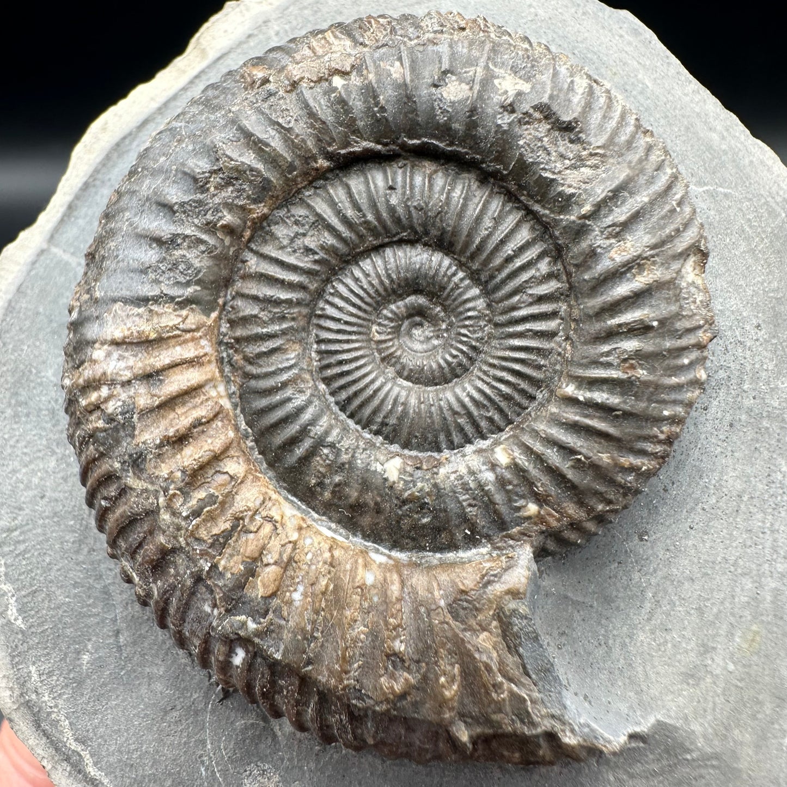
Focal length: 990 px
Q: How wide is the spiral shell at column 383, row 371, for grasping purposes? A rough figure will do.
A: around 0.06 metres
